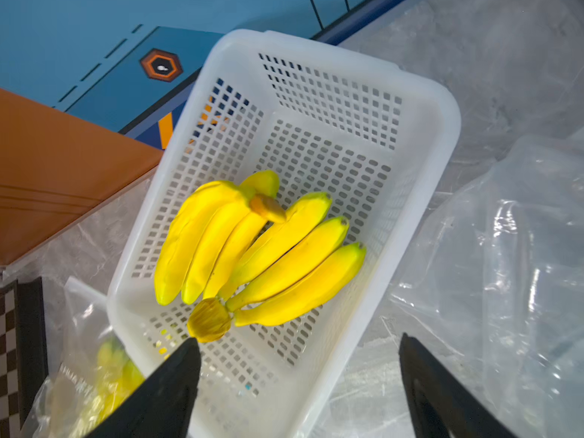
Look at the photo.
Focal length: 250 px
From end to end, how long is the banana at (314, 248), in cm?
13.3 cm

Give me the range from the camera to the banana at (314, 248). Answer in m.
0.252 m

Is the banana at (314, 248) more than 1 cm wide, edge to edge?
yes

